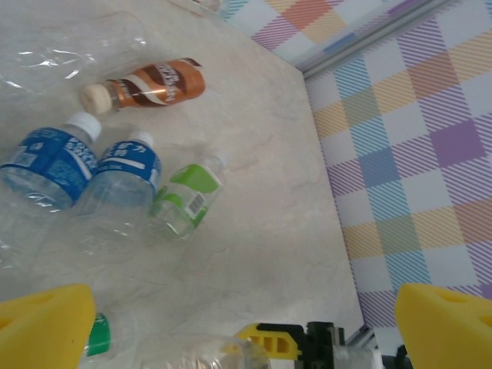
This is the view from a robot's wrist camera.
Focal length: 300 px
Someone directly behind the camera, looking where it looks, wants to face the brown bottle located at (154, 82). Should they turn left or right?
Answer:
left
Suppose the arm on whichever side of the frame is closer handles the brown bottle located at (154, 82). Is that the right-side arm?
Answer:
no
